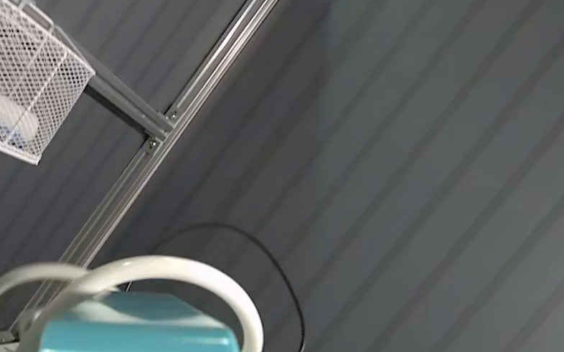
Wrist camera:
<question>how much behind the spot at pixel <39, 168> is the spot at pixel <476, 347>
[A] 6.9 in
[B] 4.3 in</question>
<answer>[B]</answer>
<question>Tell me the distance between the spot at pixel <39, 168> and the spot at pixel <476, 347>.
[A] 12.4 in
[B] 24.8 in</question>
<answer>[B]</answer>
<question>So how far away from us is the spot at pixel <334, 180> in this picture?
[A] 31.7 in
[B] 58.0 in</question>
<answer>[A]</answer>
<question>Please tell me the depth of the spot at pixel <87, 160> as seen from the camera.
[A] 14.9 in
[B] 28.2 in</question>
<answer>[B]</answer>
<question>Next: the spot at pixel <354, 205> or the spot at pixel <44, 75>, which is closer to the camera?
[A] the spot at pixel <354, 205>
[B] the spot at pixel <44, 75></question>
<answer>[B]</answer>
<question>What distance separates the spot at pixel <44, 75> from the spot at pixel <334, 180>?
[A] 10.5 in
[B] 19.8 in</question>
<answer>[B]</answer>
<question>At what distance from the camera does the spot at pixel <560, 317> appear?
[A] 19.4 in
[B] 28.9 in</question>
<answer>[B]</answer>
